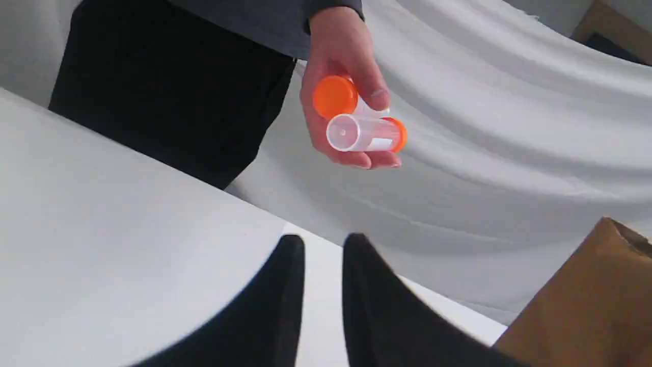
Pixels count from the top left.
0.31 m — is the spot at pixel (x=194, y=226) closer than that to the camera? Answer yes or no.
no

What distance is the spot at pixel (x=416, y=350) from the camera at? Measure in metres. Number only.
0.065

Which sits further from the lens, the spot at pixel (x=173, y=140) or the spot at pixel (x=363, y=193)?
spot at pixel (x=363, y=193)

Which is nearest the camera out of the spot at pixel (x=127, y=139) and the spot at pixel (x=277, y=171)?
spot at pixel (x=127, y=139)

